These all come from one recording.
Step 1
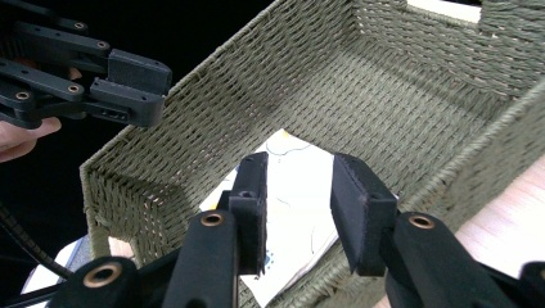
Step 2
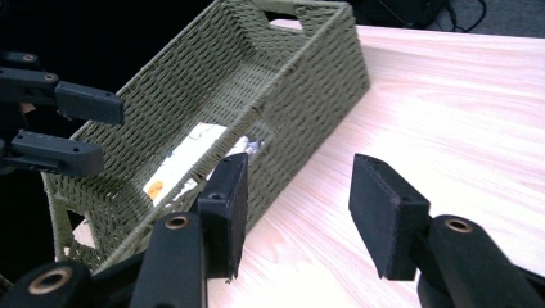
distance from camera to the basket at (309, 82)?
It's 299 mm away.
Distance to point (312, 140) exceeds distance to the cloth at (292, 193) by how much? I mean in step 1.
Depth difference is 52 mm.
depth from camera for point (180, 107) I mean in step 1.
Approximately 322 mm.
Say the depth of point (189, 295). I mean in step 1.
48 mm from the camera.
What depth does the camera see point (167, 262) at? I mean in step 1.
Looks like 65 mm.
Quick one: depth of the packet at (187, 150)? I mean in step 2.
Roughly 426 mm.
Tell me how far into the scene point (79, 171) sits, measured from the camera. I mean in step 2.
I'd estimate 162 mm.
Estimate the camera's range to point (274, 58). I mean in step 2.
498 mm.
